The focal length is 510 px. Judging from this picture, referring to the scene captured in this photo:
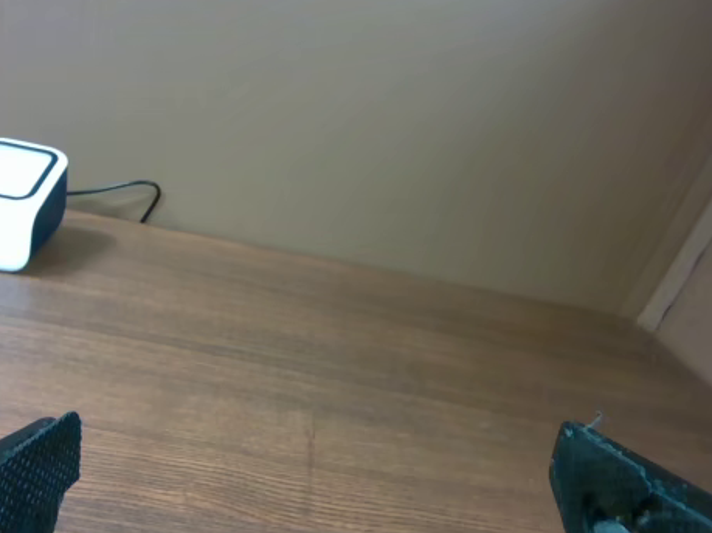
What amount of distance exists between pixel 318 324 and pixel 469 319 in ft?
0.638

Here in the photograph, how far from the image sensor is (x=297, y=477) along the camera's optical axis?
324 mm

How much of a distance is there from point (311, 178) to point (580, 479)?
54.4cm

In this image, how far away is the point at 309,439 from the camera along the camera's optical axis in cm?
35.8

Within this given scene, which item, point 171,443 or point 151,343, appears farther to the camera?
point 151,343

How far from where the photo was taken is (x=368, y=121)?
1.919 ft

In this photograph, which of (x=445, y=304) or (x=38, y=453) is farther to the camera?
(x=445, y=304)

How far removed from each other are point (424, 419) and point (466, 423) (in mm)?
37

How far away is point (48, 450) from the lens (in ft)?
0.274

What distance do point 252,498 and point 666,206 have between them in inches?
25.02

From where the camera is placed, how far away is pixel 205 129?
0.564 metres

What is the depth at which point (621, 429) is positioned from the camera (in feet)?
1.584

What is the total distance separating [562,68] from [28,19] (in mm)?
585

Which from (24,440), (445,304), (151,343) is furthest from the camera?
(445,304)

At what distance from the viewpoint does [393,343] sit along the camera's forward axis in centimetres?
51.0

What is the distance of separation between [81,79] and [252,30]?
7.74 inches

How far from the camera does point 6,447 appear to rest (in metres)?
0.074

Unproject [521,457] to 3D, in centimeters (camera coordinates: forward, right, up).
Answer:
(40.8, 12.9, -15.0)

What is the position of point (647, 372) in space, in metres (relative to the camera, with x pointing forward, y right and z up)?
(0.607, 0.332, -0.122)

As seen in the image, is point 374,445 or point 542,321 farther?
point 542,321

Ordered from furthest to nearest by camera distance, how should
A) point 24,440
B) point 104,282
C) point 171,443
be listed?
point 104,282, point 171,443, point 24,440

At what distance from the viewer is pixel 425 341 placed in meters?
0.527

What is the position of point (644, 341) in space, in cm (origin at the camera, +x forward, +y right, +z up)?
(68.4, 37.1, -9.7)
